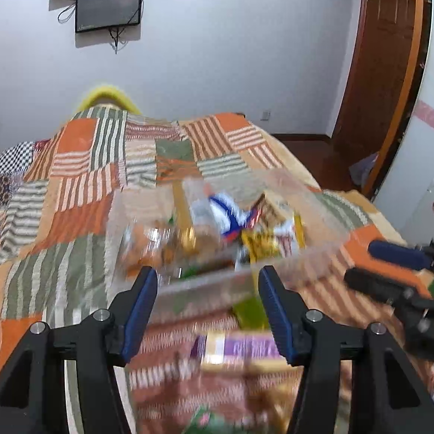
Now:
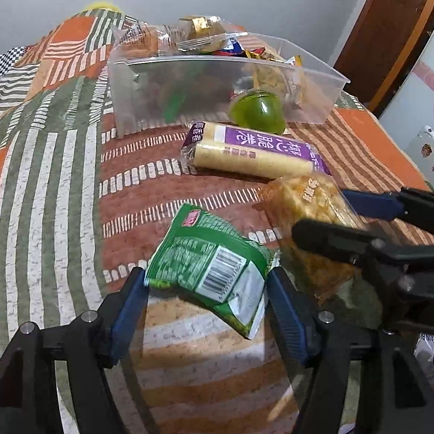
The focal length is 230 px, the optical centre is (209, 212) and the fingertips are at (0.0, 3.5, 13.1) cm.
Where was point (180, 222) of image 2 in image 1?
[196, 423]
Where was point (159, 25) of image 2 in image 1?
[151, 229]
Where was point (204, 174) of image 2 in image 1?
[209, 375]
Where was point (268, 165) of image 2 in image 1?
[259, 370]
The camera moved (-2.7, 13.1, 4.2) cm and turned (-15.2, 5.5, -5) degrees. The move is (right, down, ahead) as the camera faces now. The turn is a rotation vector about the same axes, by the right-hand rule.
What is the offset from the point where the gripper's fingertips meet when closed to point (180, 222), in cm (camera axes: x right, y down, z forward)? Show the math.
In image 1: (196, 423)
Lens distortion: too large to triangulate
Depth ~ 12.6 cm
Right of the camera = (x - centre x) * depth / focal length = (180 - 209) * 12.6 / 230 = -1.6 cm
Down from the camera = (y - centre y) * depth / focal length = (222 - 212) * 12.6 / 230 = 0.5 cm
From the fingertips = (right, down, depth) - fingertips = (-1.6, 0.5, 12.6) - (0.0, 3.5, 13.1) = (-1.6, -3.0, -0.5) cm
Between the fingers? no
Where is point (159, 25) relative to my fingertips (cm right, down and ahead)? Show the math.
In image 1: (151, 229)
Lens distortion: too large to triangulate
Depth ~ 15.4 cm
Right of the camera ~ -4.6 cm
Down from the camera ~ -17.0 cm
From the fingertips = (right, down, depth) - fingertips = (-4.6, -17.0, 15.4) - (0.0, 3.5, 13.1) = (-4.6, -20.5, 2.3) cm
Between the fingers? no
